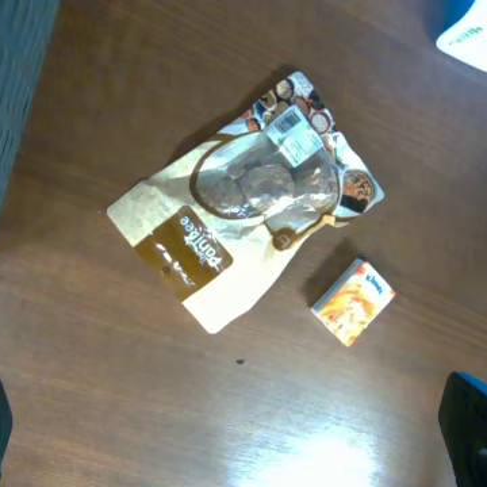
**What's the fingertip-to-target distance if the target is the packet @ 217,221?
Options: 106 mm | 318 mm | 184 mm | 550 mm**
318 mm

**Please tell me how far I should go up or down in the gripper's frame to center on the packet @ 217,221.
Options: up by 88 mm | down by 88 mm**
down by 88 mm

